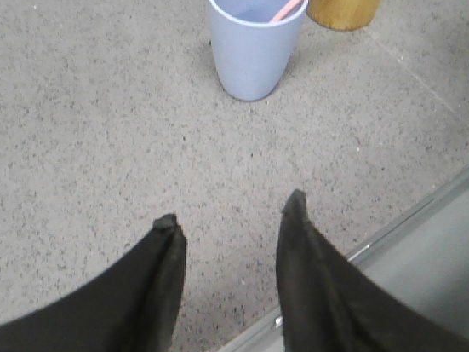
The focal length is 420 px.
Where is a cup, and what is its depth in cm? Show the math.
Location: (253, 47)
Edges: (211, 32), (298, 32)
Apparent span = 298 - 211 = 87 px
Actual span ≈ 6.8 cm
Depth = focal length * actual span / apparent span = 420 * 6.8 / 87 = 32.8 cm
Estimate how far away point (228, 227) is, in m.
0.33
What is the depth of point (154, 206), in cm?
33.6
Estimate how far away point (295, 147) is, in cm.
37.2
